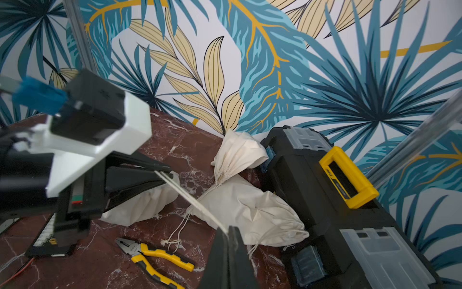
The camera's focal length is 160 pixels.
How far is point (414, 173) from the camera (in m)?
0.454
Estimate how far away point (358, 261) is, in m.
0.256
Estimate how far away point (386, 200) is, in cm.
50.1
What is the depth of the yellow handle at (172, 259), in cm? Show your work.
Physical span ≈ 12.1 cm
Edge pixels: (140, 247), (194, 267)
Span in pixels = √((194 − 140)² + (267 − 247)²) = 58 px
Distance from the camera = focal length × physical span / span in pixels = 160 × 12.1 / 58 = 33.4 cm
